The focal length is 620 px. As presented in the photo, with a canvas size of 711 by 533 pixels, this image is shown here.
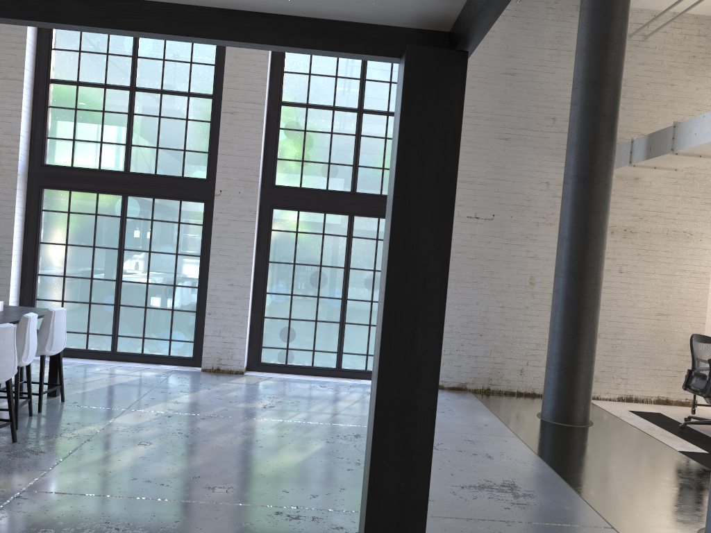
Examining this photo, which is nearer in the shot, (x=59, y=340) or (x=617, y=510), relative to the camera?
(x=617, y=510)

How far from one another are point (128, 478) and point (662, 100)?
7791 mm

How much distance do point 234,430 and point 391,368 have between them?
170 inches

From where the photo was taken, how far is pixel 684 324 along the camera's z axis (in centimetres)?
827

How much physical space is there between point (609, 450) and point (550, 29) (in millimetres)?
5338

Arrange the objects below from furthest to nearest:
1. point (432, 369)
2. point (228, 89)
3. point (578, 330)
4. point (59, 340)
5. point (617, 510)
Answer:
point (228, 89) > point (578, 330) > point (59, 340) > point (617, 510) > point (432, 369)

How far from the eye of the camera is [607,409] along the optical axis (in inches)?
305

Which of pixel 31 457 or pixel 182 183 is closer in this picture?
pixel 31 457

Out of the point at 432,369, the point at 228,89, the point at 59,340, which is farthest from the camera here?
the point at 228,89

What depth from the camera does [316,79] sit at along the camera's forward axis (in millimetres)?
8231

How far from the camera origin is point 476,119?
803 cm

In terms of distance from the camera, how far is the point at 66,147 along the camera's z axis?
319 inches

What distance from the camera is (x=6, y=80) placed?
7723 millimetres

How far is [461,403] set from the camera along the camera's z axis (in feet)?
24.3

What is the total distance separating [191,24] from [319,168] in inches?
264

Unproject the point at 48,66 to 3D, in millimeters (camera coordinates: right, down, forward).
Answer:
(-3989, -2715, 7993)

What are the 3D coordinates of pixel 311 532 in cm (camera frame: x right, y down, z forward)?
(-26, 153, 366)

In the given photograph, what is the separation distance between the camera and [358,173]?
830cm

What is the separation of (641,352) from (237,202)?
5705 millimetres

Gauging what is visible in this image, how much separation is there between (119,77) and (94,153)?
106 centimetres

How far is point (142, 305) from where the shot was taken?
8.22 m

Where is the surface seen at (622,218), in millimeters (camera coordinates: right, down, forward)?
(3546, -767, 8176)

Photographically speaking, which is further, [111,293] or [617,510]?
[111,293]
